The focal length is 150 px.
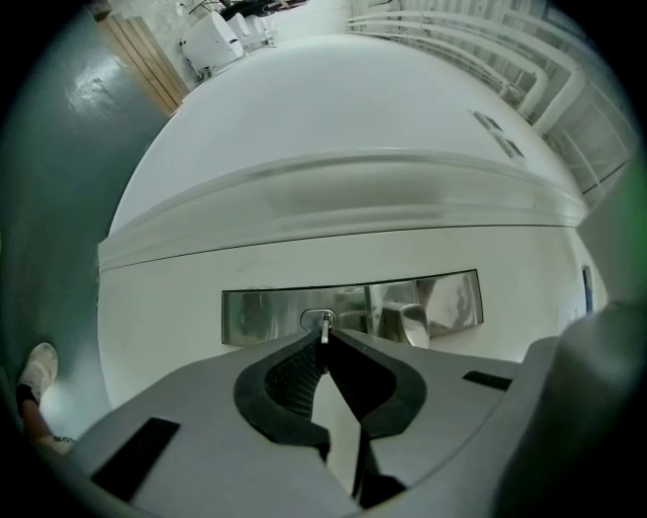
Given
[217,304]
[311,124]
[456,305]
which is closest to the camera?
[456,305]

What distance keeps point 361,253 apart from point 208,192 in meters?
0.24

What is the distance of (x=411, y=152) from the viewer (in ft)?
0.56

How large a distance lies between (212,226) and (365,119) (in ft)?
1.05

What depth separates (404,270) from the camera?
159 millimetres

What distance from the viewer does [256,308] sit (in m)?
0.17

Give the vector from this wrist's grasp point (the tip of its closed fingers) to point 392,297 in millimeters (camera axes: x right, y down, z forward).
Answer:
(64, -10, 38)

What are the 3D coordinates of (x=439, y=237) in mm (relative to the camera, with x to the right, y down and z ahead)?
(145, -24, 166)

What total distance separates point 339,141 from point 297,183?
98 mm

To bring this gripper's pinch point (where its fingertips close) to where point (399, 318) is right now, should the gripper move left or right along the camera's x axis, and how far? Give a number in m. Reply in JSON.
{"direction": "right", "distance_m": 0.048}

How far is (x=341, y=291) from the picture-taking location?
158 millimetres

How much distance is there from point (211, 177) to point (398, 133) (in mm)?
319

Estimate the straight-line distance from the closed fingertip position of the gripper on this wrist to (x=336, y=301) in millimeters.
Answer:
47

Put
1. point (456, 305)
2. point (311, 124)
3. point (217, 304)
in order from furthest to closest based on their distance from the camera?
1. point (311, 124)
2. point (217, 304)
3. point (456, 305)

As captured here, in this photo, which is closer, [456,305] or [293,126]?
[456,305]

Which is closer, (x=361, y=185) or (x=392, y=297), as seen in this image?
(x=392, y=297)

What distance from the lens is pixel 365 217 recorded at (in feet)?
0.58

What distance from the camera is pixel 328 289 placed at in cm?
16.1

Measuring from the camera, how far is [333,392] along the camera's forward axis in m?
0.14

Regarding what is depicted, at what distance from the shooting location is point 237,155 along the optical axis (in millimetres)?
224

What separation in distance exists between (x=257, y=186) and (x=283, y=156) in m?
0.06

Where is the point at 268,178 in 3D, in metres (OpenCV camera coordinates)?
(-0.073, -0.103, 0.185)

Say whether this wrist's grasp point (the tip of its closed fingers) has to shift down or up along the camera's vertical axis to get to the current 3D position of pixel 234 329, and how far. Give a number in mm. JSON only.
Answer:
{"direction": "down", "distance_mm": 36}

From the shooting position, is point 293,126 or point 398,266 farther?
point 293,126

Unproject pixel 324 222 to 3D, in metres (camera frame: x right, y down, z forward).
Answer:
(0.001, -0.041, 0.181)

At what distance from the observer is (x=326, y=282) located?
165mm

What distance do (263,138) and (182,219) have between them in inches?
8.00
